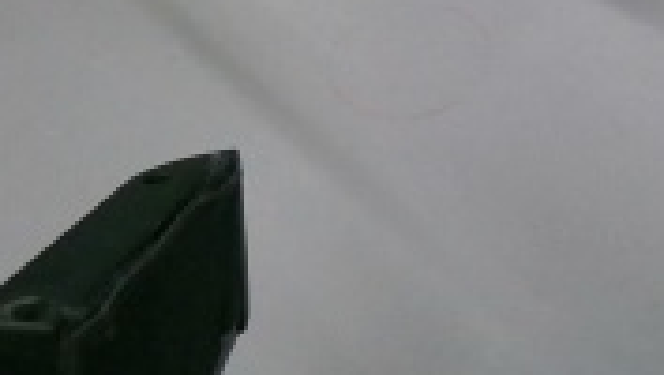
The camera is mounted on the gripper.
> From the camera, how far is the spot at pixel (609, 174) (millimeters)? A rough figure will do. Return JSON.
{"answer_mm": 161}
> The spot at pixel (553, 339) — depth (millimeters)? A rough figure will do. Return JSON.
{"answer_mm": 143}
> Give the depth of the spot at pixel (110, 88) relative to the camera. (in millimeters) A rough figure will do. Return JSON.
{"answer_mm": 211}
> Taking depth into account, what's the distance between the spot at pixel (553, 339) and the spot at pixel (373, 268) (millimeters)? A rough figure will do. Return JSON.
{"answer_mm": 38}
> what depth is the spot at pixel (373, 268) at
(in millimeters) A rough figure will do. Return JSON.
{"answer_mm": 161}
